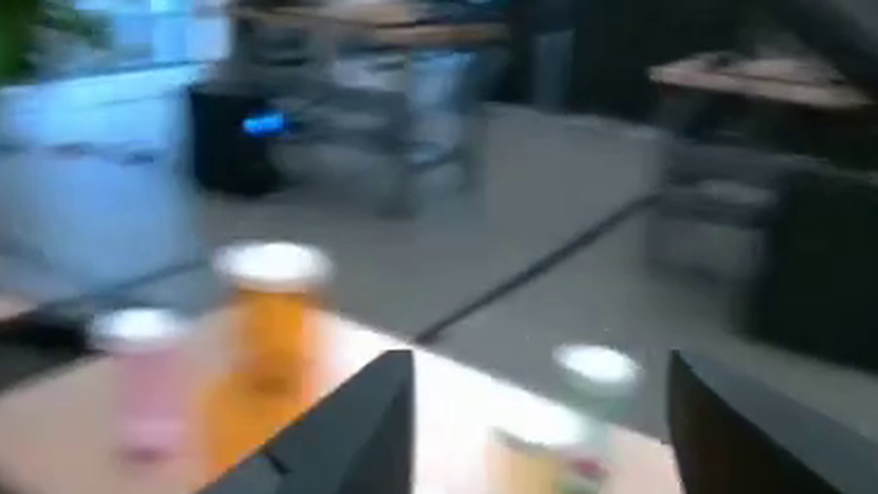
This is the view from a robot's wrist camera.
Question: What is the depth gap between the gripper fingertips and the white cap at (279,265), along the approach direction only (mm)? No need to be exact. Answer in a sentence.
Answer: To be level with the white cap at (279,265), the gripper must still advance 245 mm.

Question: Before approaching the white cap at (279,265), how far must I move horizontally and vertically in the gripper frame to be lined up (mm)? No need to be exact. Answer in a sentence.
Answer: In the tool frame, pointing the fingers straight at the white cap at (279,265) calls for a shift of 109 mm left and 76 mm down.

